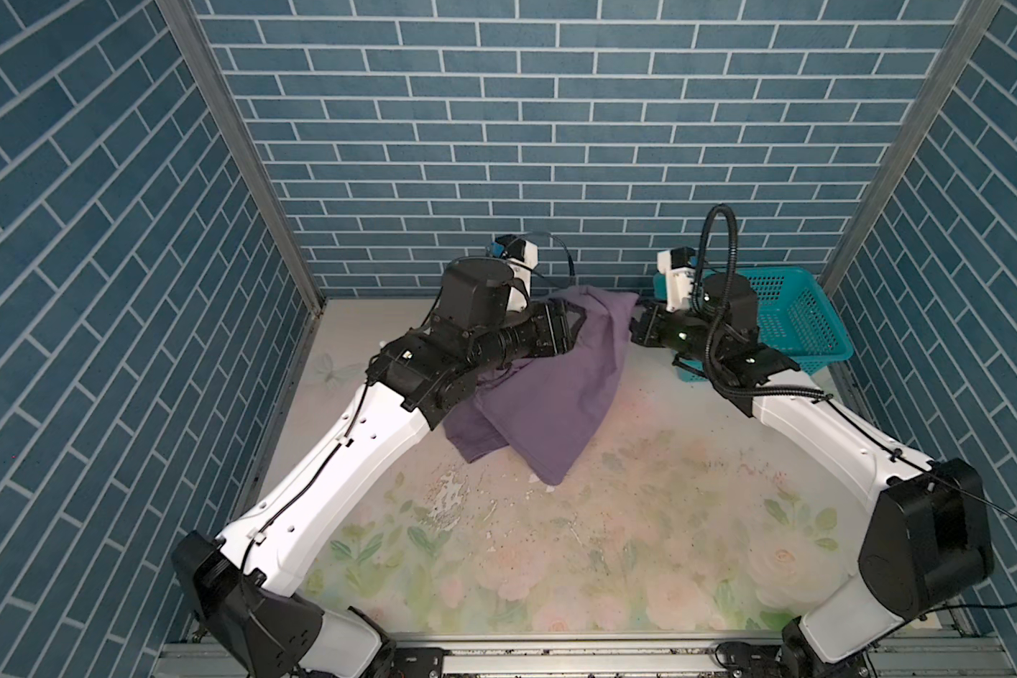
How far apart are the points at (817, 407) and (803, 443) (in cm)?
4.2
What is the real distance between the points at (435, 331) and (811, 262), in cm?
99.3
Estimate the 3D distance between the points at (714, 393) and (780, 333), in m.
0.617
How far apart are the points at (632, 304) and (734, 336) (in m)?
0.179
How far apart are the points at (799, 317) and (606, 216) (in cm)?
48.1
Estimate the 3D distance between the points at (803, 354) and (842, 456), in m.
0.673
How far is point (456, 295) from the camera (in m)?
0.503
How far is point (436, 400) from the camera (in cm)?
49.4
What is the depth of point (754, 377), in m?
0.616
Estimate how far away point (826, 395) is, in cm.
56.1
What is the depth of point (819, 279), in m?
1.237
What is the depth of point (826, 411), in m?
0.553
